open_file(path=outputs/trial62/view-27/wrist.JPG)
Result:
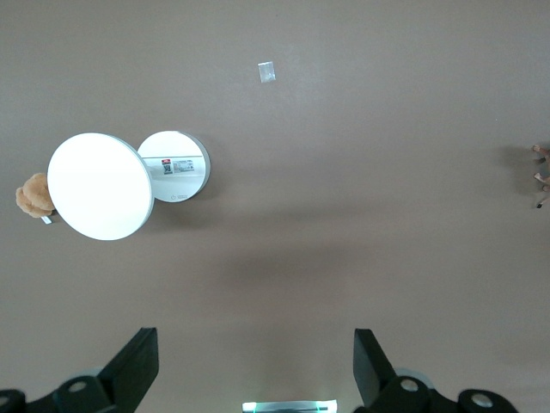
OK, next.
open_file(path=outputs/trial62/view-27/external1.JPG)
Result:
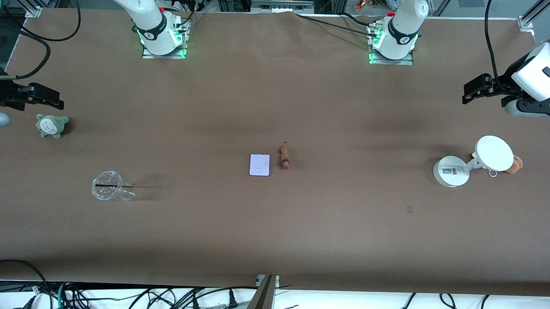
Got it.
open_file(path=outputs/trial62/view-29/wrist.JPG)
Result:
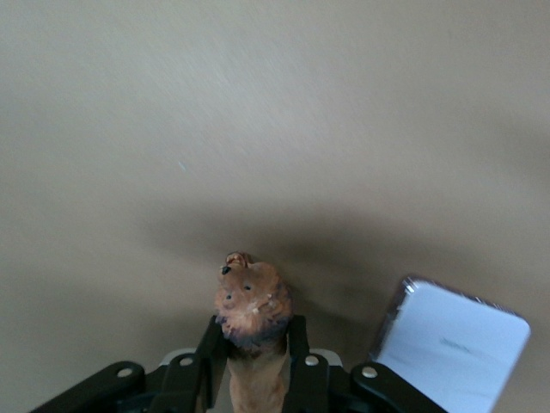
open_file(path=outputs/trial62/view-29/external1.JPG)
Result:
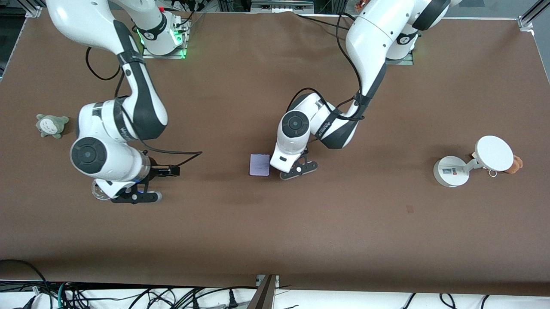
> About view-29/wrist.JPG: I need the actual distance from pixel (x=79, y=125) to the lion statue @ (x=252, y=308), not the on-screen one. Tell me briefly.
14.5 cm
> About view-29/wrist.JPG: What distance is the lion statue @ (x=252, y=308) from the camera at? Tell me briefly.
14.1 cm from the camera.
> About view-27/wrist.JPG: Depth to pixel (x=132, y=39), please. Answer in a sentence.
Pixel (x=132, y=39) sits about 53.5 cm away.
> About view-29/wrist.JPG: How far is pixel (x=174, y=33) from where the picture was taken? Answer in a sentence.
The camera is 18.1 cm from pixel (x=174, y=33).
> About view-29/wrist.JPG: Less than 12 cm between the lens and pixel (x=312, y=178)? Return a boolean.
false
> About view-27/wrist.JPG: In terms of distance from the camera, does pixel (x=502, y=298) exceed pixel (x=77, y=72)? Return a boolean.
true
